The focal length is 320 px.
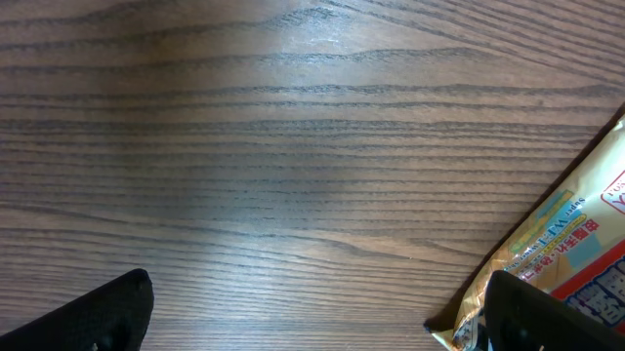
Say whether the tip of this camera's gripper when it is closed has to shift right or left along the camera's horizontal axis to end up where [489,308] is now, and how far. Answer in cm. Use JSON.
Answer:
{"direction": "right", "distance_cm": 5.0}

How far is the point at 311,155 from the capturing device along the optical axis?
174 mm

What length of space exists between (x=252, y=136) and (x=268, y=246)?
0.223 ft

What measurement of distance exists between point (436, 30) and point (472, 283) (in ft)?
0.590

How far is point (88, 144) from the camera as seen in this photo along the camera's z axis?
0.152 meters

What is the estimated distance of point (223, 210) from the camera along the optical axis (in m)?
0.177

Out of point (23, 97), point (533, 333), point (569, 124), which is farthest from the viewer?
point (569, 124)

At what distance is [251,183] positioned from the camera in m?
0.174

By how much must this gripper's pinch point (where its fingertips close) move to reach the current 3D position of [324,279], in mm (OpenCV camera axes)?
(8, 34, 113)

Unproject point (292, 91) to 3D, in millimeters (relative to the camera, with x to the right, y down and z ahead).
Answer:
(-11, -43, 160)

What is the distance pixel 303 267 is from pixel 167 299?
3.34 inches

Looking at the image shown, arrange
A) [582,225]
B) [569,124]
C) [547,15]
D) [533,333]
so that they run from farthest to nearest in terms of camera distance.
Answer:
[582,225]
[569,124]
[547,15]
[533,333]

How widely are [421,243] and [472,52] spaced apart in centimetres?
12.0

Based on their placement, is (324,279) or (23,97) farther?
(324,279)

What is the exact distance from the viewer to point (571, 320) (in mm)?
65

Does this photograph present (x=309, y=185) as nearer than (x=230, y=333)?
Yes

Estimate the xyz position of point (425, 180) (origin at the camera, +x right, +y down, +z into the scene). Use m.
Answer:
(0.068, 0.003, 0.194)

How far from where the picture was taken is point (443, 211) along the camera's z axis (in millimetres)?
205

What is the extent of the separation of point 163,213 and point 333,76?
0.381 ft

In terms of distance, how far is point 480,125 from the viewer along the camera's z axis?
0.186 meters

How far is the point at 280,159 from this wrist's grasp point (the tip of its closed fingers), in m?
0.089

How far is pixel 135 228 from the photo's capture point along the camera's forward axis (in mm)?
172

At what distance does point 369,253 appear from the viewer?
0.207m

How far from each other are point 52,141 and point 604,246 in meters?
0.338

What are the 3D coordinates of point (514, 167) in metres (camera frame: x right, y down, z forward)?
(0.129, -0.006, 0.202)

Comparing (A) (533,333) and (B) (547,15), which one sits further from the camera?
(B) (547,15)

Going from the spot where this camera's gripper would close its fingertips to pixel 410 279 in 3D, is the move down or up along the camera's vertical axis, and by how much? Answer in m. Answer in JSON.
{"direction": "down", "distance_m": 0.039}
